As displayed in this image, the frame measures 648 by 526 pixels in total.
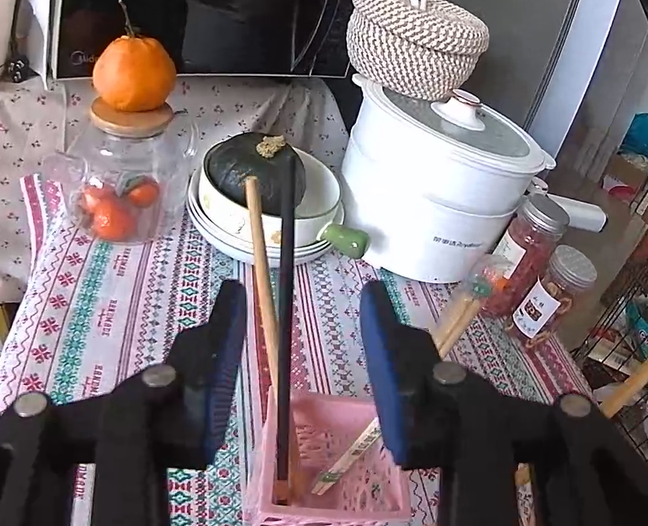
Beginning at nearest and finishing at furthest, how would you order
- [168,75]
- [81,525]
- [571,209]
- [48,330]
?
[81,525] < [48,330] < [168,75] < [571,209]

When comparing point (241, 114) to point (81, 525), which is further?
point (241, 114)

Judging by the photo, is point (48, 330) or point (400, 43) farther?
point (400, 43)

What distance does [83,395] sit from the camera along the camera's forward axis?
27.6 centimetres

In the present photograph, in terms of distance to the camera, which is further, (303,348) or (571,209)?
(571,209)

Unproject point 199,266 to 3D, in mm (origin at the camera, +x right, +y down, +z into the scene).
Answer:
(-124, 6, 421)

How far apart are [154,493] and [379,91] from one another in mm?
456

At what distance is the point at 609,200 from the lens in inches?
83.70

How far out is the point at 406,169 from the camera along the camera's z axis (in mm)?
417

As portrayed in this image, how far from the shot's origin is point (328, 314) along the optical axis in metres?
0.43

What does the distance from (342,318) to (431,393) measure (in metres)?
0.35

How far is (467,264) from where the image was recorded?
0.49 meters

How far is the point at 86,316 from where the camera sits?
12.91 inches

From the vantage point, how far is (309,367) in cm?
37.4

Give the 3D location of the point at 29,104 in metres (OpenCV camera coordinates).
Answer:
(-0.355, -0.176, 0.403)

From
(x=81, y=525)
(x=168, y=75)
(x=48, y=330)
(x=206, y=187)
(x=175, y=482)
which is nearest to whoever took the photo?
(x=81, y=525)

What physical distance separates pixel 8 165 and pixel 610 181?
2.83 m

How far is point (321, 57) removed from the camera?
593 mm

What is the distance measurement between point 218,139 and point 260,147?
246 mm

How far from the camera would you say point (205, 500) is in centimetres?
25.7

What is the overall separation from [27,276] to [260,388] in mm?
442

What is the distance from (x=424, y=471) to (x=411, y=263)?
231 millimetres

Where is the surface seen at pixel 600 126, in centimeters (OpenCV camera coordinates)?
(60.1, -26.2, 75.7)
